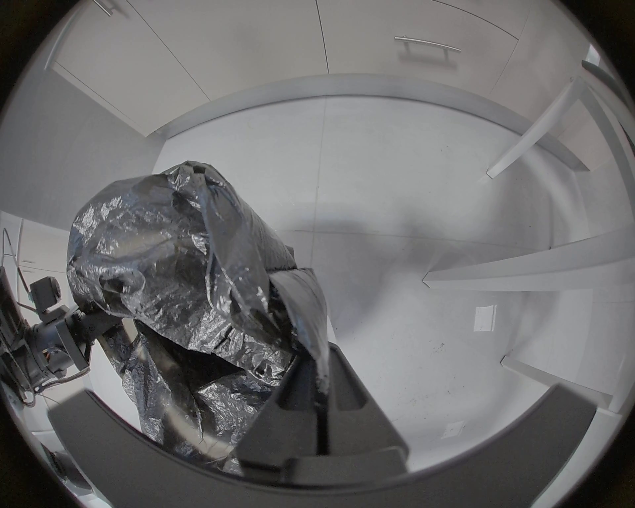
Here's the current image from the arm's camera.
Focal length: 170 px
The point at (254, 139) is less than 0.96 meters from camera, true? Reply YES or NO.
YES

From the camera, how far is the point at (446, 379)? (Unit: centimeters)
27 centimeters

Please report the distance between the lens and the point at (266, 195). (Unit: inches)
16 inches

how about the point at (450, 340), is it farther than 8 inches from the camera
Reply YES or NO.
YES

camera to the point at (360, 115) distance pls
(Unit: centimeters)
39 centimeters

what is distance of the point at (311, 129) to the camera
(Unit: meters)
0.41 meters

